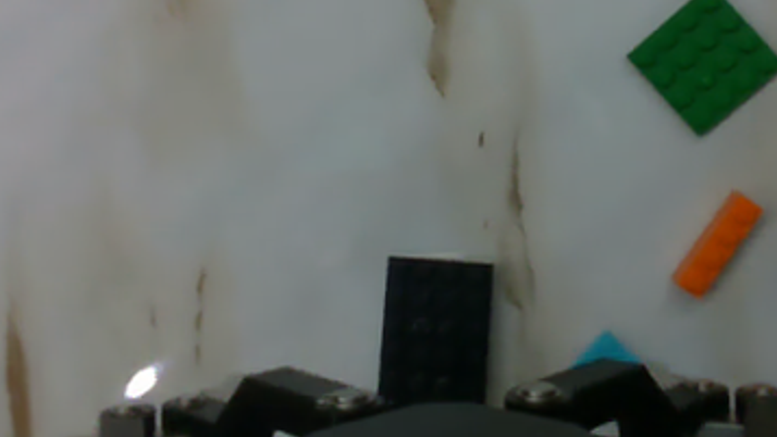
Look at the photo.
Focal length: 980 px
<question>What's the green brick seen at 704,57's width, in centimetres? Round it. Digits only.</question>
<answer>3</answer>
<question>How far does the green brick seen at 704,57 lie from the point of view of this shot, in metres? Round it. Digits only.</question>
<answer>0.28</answer>
